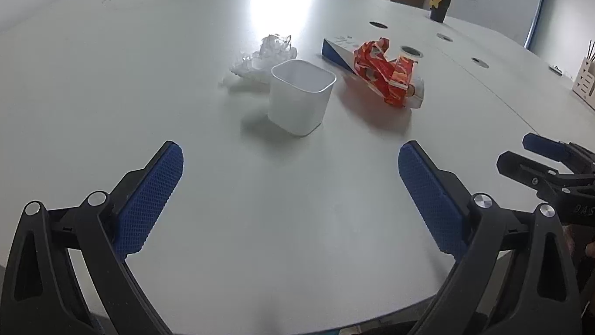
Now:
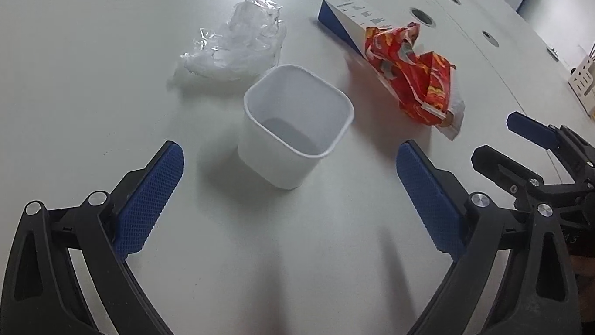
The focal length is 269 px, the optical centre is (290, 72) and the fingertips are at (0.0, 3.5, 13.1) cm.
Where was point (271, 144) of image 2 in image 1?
[288, 90]
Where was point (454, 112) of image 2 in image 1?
[415, 85]
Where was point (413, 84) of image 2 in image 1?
[383, 73]
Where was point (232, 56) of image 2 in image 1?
[263, 65]
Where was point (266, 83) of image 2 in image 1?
[284, 67]
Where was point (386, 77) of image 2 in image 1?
[371, 81]
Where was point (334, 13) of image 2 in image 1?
[332, 47]
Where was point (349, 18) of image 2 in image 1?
[343, 48]
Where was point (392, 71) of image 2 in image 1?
[374, 75]
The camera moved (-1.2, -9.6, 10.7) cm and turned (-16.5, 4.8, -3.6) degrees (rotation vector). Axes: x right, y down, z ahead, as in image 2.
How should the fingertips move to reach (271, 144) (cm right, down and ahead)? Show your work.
Same point in image 1: (288, 90)
Lens distortion: small
With the camera's turn undone = (288, 90) rotated by (16.5, -4.8, 3.6) degrees = (266, 11)
Shift in y = 11 - 144 = -133 px
Pixels from centre = 11 - 72 = -61 px
Depth = (focal length · move down - pixels from centre · move ahead) / shift = (269 · (-9.6) - (-61) · 10.7) / (-133) = (-2582.4 - (-652.7)) / (-133) = -1929.7 / (-133) = 14.5 cm
Right of the camera = (x - centre x) · depth / focal length = (271 - 290) · 14.5 / 269 = -1.0 cm
Down from the camera = (y - centre y) · depth / focal length = (144 - 72) · 14.5 / 269 = 3.9 cm
From the fingertips = (right, down, depth) - fingertips = (-1.0, 3.9, 14.5) - (0.0, 3.5, 13.1) = (-1.0, 0.4, 1.4) cm
Would closing now pinch that exact spot? maybe
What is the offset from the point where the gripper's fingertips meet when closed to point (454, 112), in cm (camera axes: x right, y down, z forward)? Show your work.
Same point in image 1: (415, 85)
Lens distortion: large, but it mostly cancels out here
With the camera's turn undone = (415, 85) rotated by (16.5, -4.8, 3.6) degrees = (392, 14)
Shift in y = 14 - 112 = -98 px
Pixels from centre = 14 - 72 = -58 px
Depth = (focal length · move down - pixels from centre · move ahead) / shift = (269 · (-9.6) - (-58) · 10.7) / (-98) = (-2582.4 - (-620.6)) / (-98) = -1961.8 / (-98) = 20.0 cm
Right of the camera ≈ 14.3 cm
Down from the camera ≈ 3.5 cm
From the fingertips = (right, down, depth) - fingertips = (14.3, 3.5, 20.0) - (0.0, 3.5, 13.1) = (14.3, 0.0, 6.9) cm
Would closing now pinch that exact spot? no
